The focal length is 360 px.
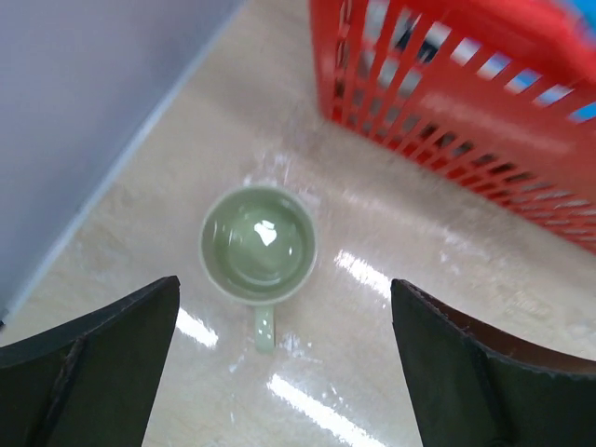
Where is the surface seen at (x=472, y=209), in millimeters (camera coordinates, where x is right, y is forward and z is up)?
(170, 364, 18)

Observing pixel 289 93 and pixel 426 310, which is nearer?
pixel 426 310

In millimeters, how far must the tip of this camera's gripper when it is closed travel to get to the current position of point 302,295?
205

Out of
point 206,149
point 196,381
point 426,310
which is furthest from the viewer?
point 206,149

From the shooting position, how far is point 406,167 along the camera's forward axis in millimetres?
366

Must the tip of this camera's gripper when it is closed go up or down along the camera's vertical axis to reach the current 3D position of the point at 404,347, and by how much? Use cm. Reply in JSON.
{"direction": "down", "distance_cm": 1.9}

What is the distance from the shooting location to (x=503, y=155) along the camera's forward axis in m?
0.24

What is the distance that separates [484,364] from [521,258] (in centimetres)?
33.9

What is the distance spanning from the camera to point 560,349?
0.35 m

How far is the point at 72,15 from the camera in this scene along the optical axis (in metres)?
0.24

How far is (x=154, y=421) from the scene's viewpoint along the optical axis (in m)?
0.33

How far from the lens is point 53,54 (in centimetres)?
24.5

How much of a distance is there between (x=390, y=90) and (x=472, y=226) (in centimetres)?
19.1

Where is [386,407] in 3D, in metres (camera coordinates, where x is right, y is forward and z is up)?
(0.078, 0.341, -0.171)

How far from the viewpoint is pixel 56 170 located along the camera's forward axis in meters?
0.30

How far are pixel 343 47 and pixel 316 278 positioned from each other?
0.21 m

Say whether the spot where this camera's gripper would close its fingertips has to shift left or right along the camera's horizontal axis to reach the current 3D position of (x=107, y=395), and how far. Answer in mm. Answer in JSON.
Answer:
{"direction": "left", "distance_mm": 42}

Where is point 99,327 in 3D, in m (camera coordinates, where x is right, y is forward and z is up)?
(-0.052, 0.091, -0.025)

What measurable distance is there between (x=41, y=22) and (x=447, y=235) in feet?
1.19

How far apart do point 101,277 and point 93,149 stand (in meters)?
0.12

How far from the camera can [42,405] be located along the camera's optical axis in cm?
6.9

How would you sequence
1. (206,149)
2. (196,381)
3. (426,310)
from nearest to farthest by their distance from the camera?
(426,310) < (196,381) < (206,149)

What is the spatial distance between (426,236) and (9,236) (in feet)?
1.22

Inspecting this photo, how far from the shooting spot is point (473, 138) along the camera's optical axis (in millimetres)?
243

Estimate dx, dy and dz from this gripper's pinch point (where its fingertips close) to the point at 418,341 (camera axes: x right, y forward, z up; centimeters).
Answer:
(4.4, -3.4, -1.2)

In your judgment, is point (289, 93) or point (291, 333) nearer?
point (291, 333)

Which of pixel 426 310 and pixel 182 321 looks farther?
pixel 182 321
